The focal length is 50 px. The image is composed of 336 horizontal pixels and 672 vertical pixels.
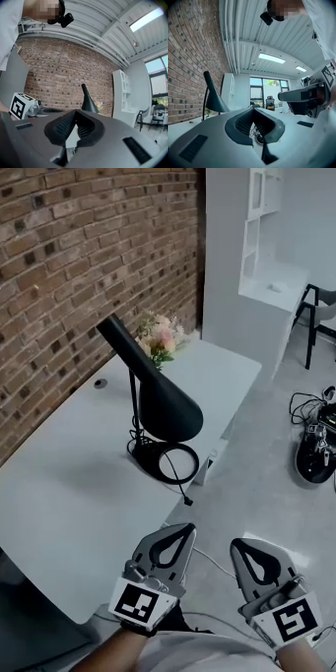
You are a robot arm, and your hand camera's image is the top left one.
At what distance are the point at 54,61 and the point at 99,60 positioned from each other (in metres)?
1.23

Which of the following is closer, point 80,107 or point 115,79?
point 80,107

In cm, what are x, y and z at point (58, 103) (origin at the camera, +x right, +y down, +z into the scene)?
(-43.3, 33.4, 74.4)

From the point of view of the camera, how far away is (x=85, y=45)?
127.9cm

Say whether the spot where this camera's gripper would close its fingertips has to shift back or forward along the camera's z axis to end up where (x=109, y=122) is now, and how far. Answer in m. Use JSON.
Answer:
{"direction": "back", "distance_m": 0.044}

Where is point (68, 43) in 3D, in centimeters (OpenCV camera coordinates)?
(-35.8, -106.4, 103.4)

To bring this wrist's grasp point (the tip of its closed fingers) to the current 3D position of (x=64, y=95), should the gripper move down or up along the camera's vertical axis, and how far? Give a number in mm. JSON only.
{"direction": "down", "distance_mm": 163}

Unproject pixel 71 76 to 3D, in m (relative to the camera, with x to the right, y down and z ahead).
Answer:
(-0.244, -0.158, 0.932)

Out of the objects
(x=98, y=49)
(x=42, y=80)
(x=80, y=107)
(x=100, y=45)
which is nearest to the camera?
(x=42, y=80)

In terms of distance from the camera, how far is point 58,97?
76.5 cm

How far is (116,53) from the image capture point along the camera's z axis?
5.033ft

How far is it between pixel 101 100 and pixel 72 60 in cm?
116.3

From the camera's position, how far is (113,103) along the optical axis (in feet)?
4.74

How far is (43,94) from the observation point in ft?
2.12

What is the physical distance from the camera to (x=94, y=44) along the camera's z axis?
1.27 m

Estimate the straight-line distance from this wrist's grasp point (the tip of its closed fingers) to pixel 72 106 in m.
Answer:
0.85

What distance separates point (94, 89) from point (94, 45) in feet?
4.01

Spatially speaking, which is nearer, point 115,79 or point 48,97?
point 48,97

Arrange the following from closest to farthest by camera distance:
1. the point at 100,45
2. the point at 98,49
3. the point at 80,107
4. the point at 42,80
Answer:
the point at 42,80
the point at 80,107
the point at 100,45
the point at 98,49

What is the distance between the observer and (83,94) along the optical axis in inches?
39.13

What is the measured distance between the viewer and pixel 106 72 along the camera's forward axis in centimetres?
149.8

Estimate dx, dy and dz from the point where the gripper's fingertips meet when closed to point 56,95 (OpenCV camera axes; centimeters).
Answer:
(-43.9, 14.5, 64.6)

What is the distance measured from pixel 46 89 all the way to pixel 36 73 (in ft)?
1.13

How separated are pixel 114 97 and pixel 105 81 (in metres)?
0.65

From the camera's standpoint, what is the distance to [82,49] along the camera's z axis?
3.905 feet

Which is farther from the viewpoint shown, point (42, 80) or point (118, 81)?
point (118, 81)

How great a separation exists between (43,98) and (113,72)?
6.357ft
